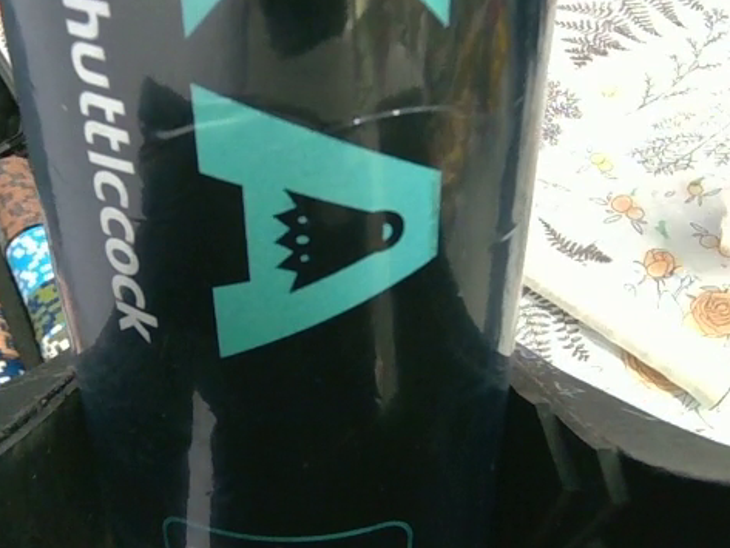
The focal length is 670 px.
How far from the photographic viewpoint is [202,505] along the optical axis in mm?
80

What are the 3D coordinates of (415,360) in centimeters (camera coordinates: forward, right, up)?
(7.4, 0.5, -0.9)

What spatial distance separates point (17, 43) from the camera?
6.3 centimetres

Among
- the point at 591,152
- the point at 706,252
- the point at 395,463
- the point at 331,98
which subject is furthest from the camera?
the point at 591,152

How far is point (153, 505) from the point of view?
84 mm

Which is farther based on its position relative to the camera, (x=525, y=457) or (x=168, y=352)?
(x=525, y=457)

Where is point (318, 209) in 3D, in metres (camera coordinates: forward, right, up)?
(0.063, -0.005, 0.006)

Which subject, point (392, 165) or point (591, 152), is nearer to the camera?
point (392, 165)

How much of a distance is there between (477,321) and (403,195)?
2.1 centimetres

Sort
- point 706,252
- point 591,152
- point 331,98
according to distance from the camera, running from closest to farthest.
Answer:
1. point 331,98
2. point 706,252
3. point 591,152

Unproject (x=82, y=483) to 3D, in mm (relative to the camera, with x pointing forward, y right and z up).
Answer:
(95, -41, -31)

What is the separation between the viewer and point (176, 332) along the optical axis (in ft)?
0.228

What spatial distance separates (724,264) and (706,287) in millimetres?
19

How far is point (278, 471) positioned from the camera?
7.6 cm

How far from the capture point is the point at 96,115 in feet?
0.199

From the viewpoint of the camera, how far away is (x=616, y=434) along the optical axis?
0.277 feet

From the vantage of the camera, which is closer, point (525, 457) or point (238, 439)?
point (238, 439)

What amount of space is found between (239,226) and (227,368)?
0.055 ft

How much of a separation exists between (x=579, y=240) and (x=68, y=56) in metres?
0.374

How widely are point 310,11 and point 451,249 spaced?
0.029 metres

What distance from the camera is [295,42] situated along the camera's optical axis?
55mm

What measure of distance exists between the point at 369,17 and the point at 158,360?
0.042 m

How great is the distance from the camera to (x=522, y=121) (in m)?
0.071
